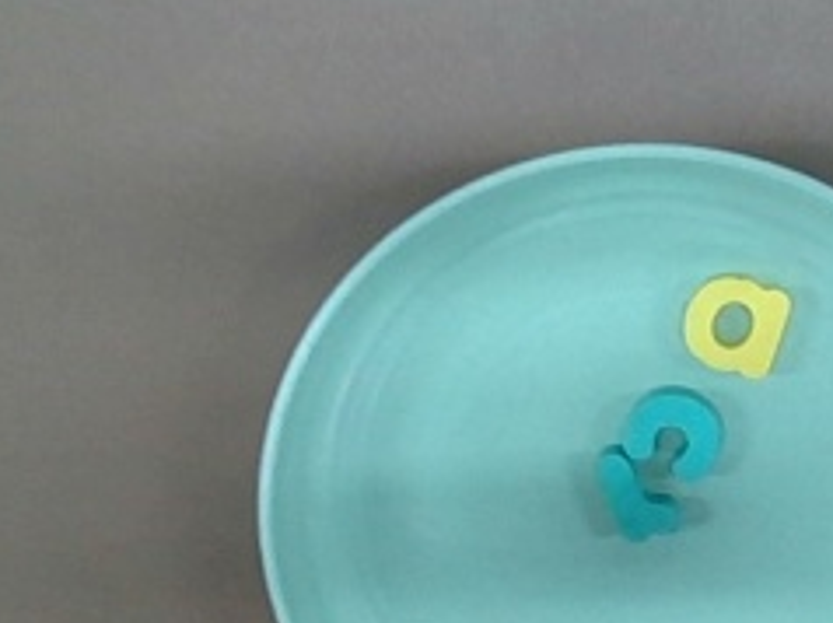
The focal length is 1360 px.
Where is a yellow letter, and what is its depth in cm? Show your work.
Pixel: (750, 355)
Opposite edges: (687, 309), (777, 339)
Size in pixels = sqrt((777 - 687)^2 + (339 - 309)^2) = 95 px
Physical size ≈ 2.4 cm
Depth = focal length * physical size / size in pixels = 1360 * 2.4 / 95 = 34.4 cm
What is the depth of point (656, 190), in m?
0.335
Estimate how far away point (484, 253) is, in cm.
34.3
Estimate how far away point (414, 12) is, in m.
0.341
